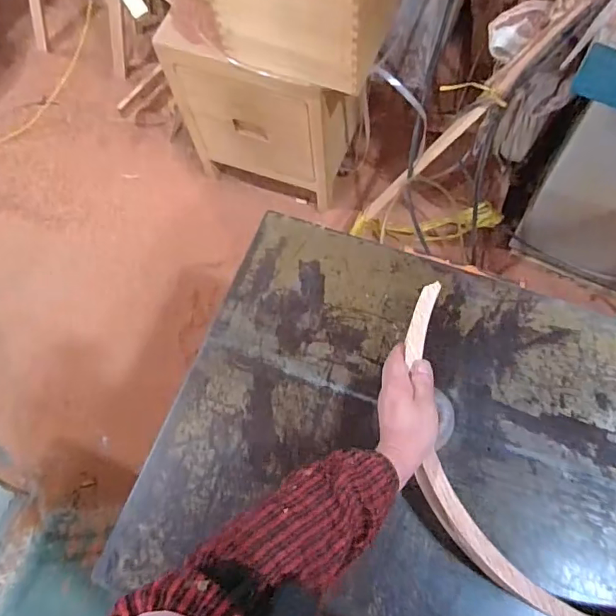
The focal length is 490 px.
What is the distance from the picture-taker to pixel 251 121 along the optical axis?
1468mm

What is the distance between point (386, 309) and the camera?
706mm

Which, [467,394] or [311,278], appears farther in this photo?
[311,278]

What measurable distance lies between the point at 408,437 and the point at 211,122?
1.272 meters

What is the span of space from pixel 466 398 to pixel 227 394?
0.327 m

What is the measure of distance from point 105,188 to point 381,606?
5.636 feet

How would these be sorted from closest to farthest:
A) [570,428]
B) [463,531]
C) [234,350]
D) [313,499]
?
[313,499] → [463,531] → [570,428] → [234,350]

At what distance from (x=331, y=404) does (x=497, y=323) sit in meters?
0.256

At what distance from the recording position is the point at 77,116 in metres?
1.983

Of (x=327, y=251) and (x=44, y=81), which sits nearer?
(x=327, y=251)

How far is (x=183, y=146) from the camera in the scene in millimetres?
1835

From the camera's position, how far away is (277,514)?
1.363 feet

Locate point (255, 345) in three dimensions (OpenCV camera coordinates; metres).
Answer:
(-0.074, 0.057, 0.708)

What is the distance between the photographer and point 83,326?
1666 mm

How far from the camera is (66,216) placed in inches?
72.05

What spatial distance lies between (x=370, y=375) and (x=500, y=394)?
17.4 cm

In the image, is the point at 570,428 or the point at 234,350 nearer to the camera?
the point at 570,428

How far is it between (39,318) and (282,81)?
1114 millimetres

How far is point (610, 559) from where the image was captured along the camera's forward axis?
54.6cm

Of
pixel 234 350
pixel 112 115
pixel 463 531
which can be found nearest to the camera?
pixel 463 531

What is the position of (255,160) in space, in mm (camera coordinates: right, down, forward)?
(-156, -450, 1594)

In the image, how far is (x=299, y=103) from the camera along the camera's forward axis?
1295mm

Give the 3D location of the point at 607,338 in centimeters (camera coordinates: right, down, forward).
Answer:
(40.5, 4.4, 64.0)
